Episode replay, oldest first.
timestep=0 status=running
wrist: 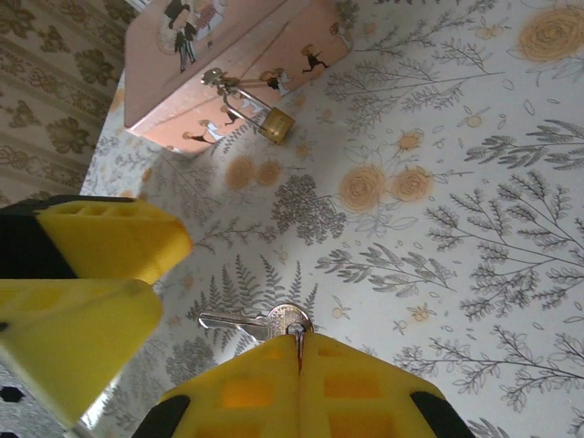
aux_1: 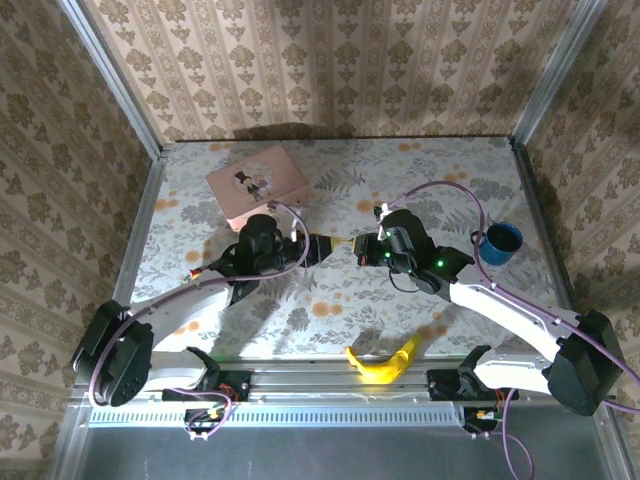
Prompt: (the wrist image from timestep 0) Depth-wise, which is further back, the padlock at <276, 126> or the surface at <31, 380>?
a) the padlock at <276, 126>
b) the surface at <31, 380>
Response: a) the padlock at <276, 126>

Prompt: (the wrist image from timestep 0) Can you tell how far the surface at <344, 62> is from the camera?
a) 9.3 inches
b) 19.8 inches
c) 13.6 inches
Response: c) 13.6 inches

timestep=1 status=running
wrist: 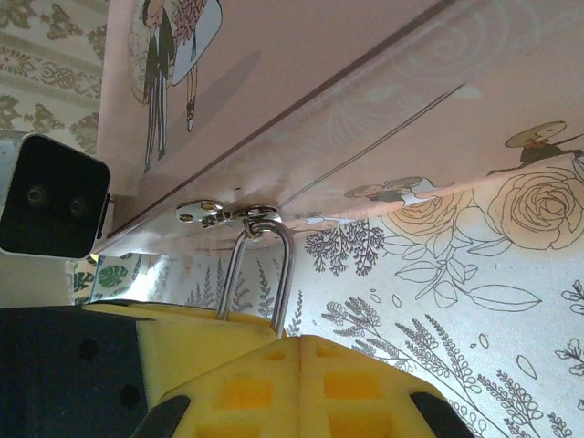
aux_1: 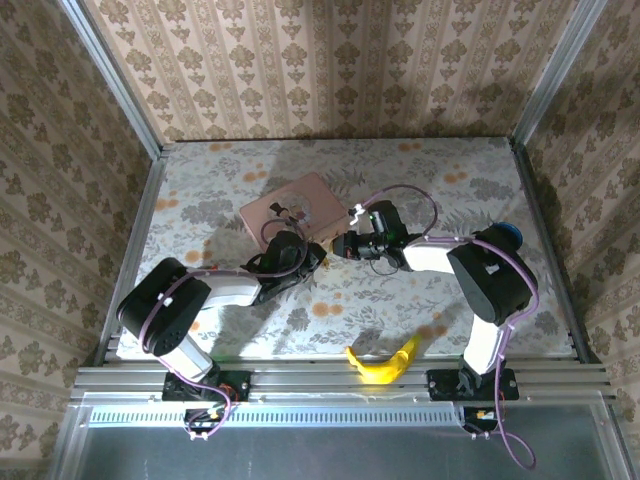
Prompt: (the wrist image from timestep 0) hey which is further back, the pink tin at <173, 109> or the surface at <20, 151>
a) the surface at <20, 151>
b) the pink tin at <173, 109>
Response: a) the surface at <20, 151>

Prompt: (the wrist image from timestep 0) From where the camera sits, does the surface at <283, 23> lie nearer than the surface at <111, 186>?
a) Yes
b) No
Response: a) Yes

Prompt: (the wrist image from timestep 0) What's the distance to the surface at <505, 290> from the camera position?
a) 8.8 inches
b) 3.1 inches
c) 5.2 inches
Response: a) 8.8 inches

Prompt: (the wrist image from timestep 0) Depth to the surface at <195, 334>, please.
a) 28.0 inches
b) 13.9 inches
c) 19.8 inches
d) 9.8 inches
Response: b) 13.9 inches

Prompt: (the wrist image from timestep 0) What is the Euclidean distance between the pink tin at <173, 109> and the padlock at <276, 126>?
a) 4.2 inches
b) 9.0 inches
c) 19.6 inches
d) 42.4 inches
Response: a) 4.2 inches

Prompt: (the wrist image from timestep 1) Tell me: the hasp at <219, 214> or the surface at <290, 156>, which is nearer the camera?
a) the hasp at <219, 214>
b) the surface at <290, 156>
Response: b) the surface at <290, 156>

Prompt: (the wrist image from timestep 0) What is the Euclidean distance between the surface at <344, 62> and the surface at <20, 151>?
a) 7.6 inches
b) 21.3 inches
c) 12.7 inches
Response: b) 21.3 inches

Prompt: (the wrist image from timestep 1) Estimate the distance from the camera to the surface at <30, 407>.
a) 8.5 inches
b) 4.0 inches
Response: b) 4.0 inches

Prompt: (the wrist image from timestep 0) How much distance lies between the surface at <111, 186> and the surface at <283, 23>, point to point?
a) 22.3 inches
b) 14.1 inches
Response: b) 14.1 inches

